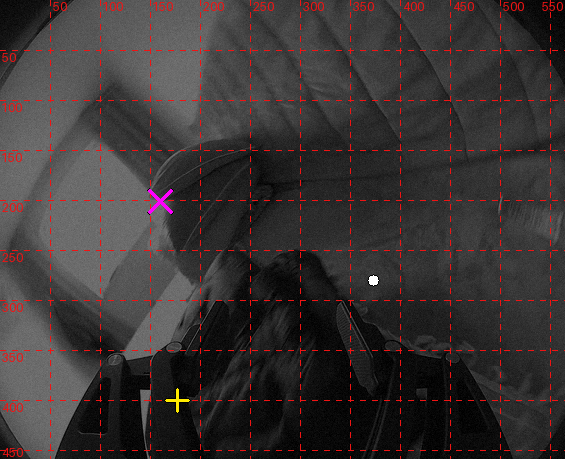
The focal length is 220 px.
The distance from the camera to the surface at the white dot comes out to 13 inches.
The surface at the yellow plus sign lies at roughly 2 inches from the camera.
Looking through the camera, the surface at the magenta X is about 31 inches away.
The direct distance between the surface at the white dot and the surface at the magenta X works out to 33 inches.
